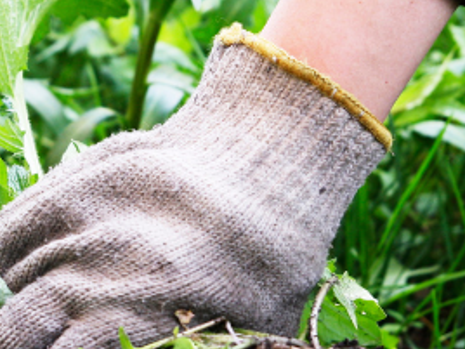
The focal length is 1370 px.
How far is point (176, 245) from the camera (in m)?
0.529
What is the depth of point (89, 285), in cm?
52.5
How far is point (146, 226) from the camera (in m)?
0.537
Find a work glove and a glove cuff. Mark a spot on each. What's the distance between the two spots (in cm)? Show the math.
Work glove: pixel (167, 237), depth ~ 53.2 cm
Glove cuff: pixel (307, 77), depth ~ 56.3 cm
Gap across the image ~ 8.9 cm
Depth gap = 56.3 - 53.2 = 3.1 cm
Straight-line distance = sqrt(gap across the image**2 + depth gap**2) = sqrt(8.9**2 + 3.1**2) = 9.4 cm
